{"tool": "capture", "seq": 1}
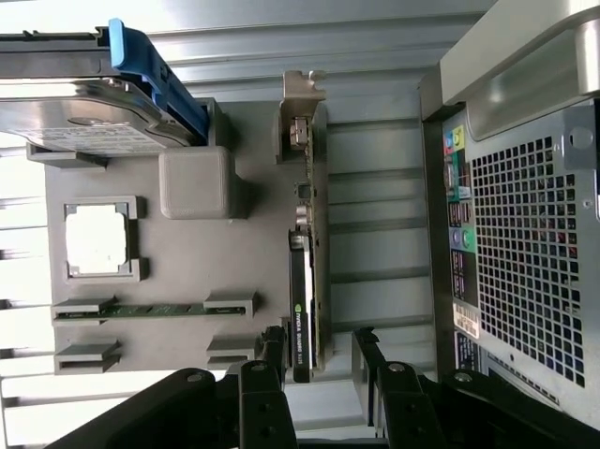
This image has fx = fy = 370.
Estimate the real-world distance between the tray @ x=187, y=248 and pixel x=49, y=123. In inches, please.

5.2

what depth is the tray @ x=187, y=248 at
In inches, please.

11.3

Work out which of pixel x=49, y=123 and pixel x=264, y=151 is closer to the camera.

pixel x=49, y=123

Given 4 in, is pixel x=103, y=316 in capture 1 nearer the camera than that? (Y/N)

N.

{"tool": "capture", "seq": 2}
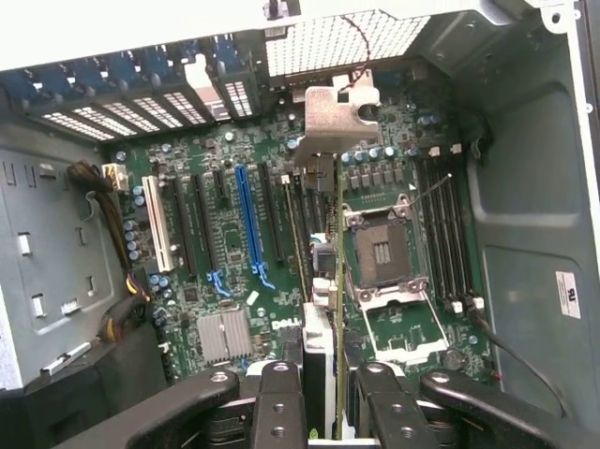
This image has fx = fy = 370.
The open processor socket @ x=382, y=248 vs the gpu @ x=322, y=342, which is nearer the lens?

gpu

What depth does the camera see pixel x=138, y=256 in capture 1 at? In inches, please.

11.2

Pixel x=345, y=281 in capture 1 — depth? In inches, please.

11.6

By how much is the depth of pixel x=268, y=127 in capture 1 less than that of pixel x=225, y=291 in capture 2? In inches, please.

2.1

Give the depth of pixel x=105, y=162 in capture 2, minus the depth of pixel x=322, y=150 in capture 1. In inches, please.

1.8

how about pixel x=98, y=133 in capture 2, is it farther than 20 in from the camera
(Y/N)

N.

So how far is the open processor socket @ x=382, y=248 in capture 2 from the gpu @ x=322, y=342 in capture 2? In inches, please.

8.7

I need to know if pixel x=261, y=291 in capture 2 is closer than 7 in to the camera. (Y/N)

N.

